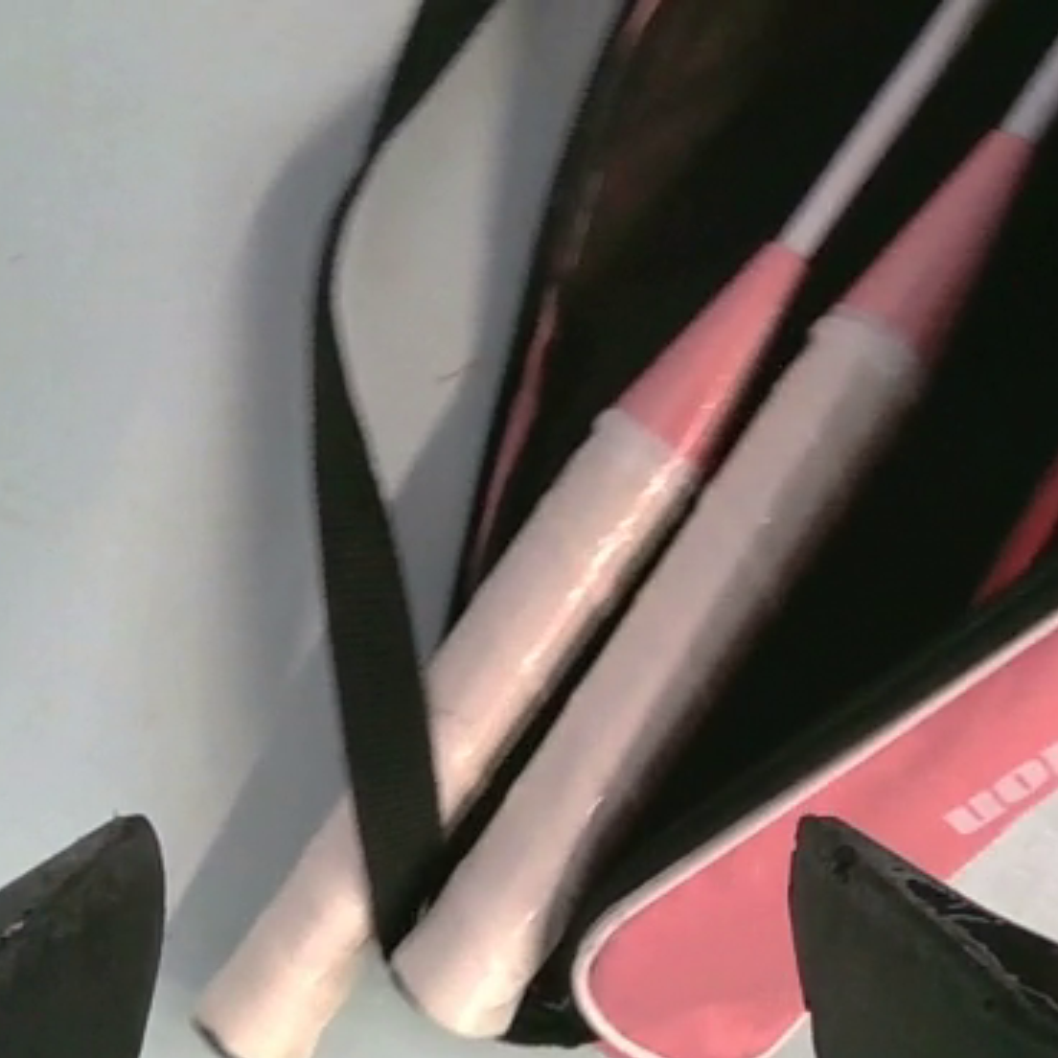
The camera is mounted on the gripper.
What's the as-the-crow-flies distance from the racket handle at (478,947) to the black strap at (378,668) in cm? No need to be exact. Answer in JSON.
Answer: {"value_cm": 6}
How long does the racket handle at (478,947) measure from end to end in cm? No need to be exact. Answer in JSON.
Answer: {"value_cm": 17}
The racket handle at (478,947) — how wide is it in reality in cm? No need to be exact. Answer in JSON.
Answer: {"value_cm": 2}
How far from the camera would you say the black strap at (378,668) is in cm? No need to be exact. Answer in JSON.
Answer: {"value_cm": 27}
